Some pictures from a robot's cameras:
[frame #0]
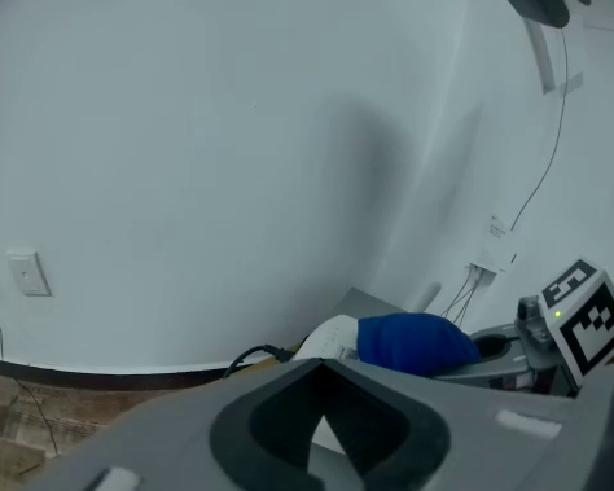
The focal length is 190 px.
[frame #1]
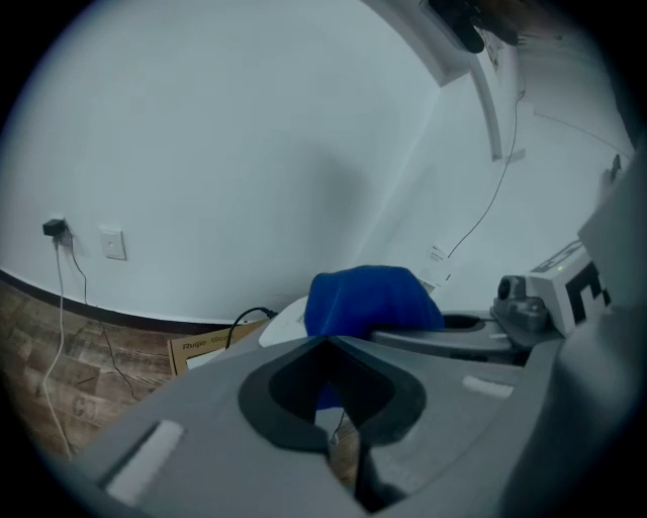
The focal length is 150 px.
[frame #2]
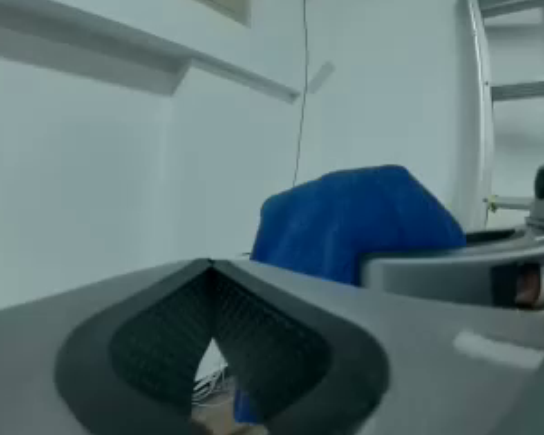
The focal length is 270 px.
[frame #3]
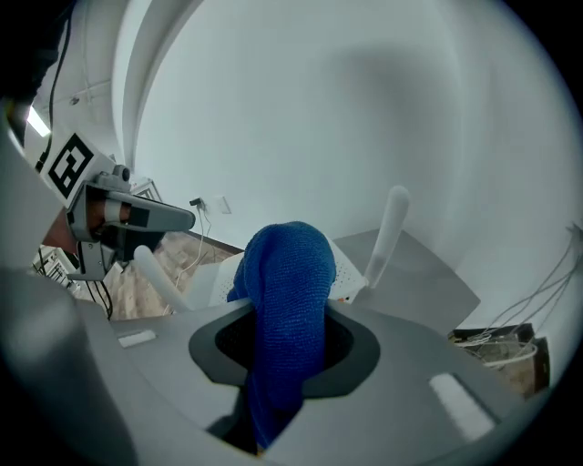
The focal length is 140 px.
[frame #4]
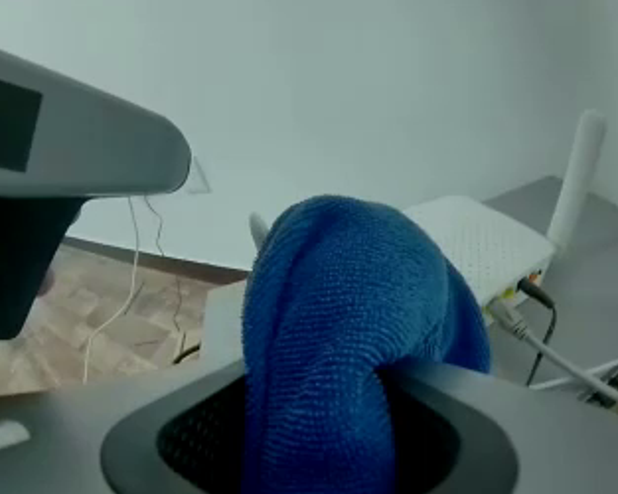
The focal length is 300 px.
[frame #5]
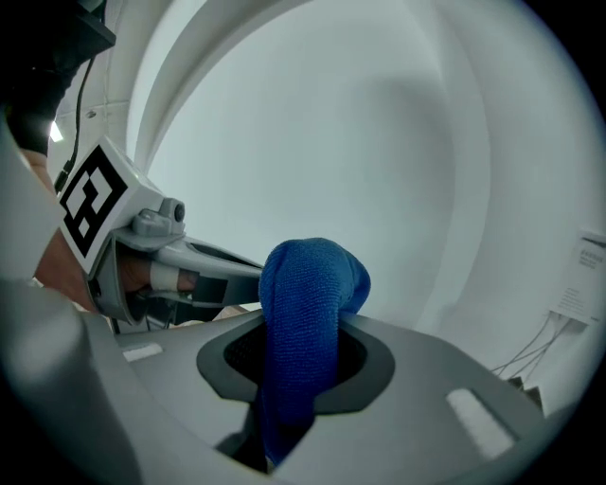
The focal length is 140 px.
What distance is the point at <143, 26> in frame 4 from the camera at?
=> 45.2 cm
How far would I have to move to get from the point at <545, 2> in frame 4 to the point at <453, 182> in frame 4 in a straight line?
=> 27.8 cm
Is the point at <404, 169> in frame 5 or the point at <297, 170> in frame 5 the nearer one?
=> The point at <404, 169> in frame 5
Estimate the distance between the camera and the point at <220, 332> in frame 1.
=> 35.7 cm
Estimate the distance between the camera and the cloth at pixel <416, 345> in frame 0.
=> 14.9 cm
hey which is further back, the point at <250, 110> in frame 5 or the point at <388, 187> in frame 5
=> The point at <250, 110> in frame 5
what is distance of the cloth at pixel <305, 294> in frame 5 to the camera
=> 8.1 cm
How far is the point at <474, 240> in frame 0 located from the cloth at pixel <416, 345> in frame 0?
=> 63.5 cm
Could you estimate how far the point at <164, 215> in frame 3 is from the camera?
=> 11.7 cm
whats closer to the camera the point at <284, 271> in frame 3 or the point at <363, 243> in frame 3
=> The point at <284, 271> in frame 3
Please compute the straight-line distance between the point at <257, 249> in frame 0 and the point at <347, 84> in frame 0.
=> 34.4 cm
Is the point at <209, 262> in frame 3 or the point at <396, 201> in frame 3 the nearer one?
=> The point at <396, 201> in frame 3
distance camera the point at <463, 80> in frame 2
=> 99.7 cm
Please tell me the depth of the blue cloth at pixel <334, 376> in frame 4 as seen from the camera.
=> 7.9 cm
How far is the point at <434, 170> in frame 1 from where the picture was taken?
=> 47.3 cm
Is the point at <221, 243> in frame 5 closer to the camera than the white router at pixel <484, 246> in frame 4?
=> No
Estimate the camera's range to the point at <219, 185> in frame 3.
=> 55.7 cm
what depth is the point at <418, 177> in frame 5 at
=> 22.9 cm
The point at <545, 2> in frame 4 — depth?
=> 22.0 cm
